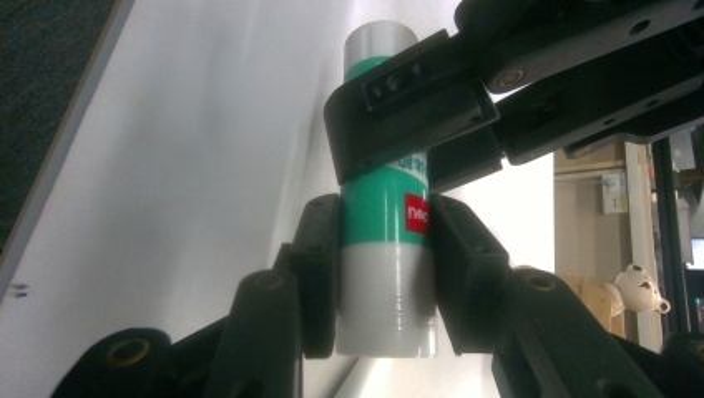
Between point 480,38 and point 155,257, the one lying at greater depth is point 155,257.
Of point 679,105 and point 643,242, the camera is closer to point 679,105.
Straight-line distance, point 480,38 to point 643,242: one hundred fifty-eight centimetres.
